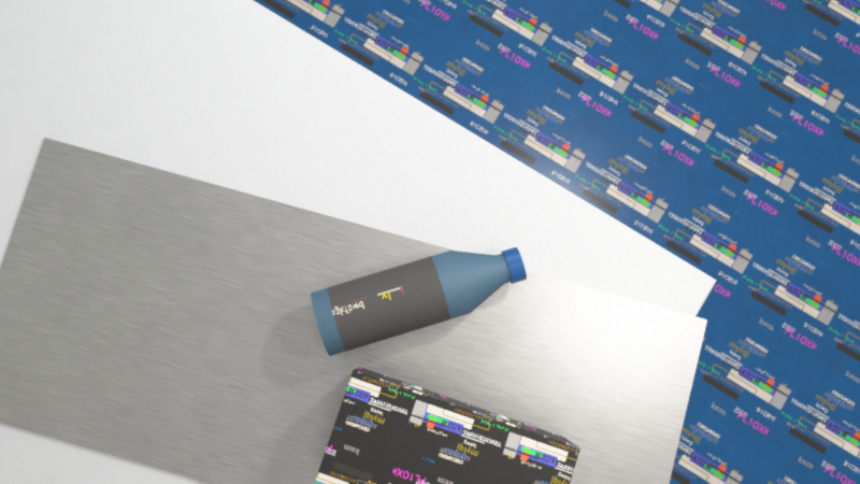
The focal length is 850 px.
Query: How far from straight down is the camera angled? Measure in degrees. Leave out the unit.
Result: 6
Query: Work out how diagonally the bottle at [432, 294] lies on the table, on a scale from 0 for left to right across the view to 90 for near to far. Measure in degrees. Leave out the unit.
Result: 17
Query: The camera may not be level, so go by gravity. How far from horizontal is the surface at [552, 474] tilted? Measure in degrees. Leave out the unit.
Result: 0
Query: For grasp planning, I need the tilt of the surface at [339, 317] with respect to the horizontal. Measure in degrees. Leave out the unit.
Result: 1
